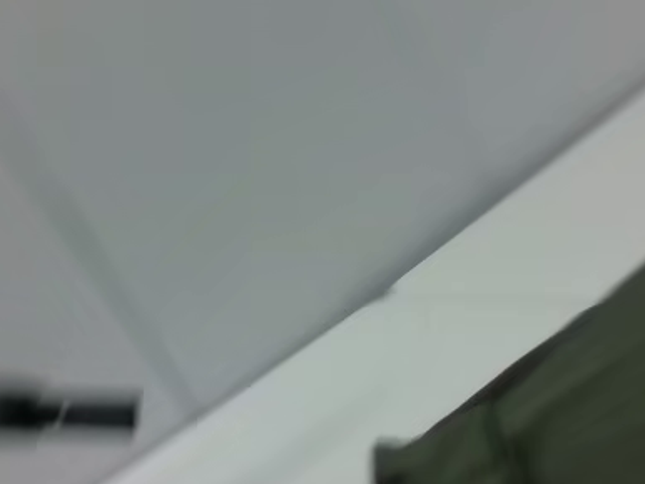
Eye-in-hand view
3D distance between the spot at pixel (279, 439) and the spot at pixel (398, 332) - 14cm
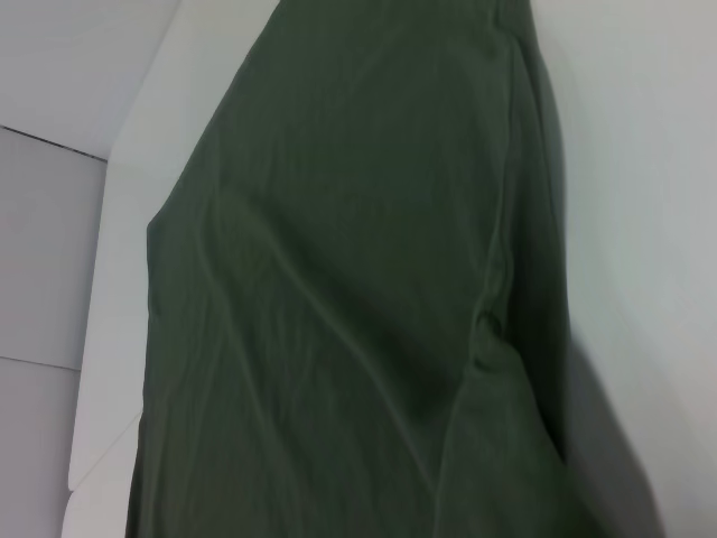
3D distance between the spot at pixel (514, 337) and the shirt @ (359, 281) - 12cm
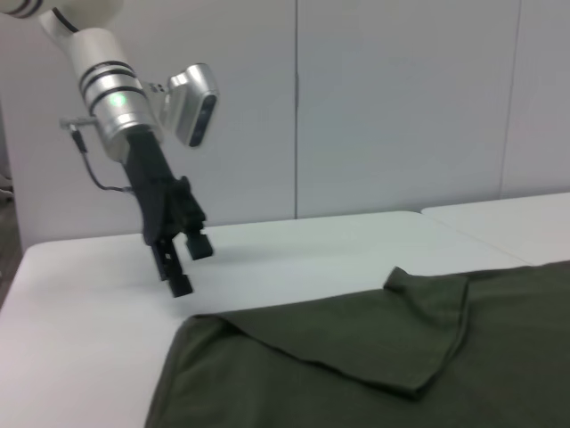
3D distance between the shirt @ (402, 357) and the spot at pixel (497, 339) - 9cm
